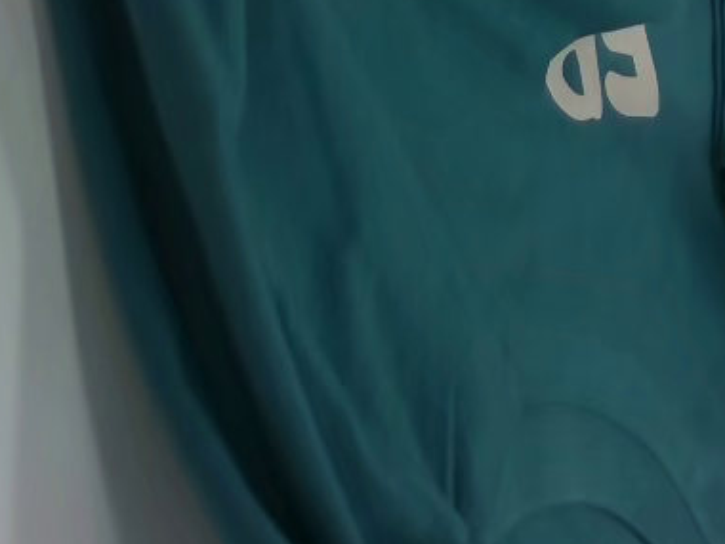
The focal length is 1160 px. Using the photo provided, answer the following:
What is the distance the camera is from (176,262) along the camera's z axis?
0.663 feet

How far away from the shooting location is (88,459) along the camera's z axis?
0.19 metres

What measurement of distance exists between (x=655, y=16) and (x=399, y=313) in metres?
0.17

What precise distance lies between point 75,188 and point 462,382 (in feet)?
0.34

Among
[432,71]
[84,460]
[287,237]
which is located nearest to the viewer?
[84,460]

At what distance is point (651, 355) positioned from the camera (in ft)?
1.12

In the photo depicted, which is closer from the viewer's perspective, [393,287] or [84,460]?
[84,460]

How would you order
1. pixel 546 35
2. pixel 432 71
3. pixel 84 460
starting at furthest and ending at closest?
1. pixel 546 35
2. pixel 432 71
3. pixel 84 460

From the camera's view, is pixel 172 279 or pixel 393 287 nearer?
pixel 172 279

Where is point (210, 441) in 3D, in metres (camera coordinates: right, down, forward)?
(-0.026, 0.030, 0.202)

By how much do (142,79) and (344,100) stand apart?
0.05m

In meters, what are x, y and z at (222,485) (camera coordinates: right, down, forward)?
(-0.024, 0.037, 0.203)

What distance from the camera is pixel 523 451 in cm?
28.1

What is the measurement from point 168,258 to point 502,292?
10.9 centimetres

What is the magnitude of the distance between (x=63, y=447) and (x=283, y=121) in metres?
0.08

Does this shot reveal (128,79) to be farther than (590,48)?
No

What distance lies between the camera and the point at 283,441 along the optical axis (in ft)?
0.70

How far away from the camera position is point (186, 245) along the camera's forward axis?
20.2 cm

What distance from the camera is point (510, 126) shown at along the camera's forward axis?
30.5cm

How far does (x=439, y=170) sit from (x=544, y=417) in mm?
67

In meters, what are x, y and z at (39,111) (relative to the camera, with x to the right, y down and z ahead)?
(-0.055, -0.027, 0.193)

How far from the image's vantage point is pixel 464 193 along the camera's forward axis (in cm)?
28.1

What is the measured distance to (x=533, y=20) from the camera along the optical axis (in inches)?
12.53
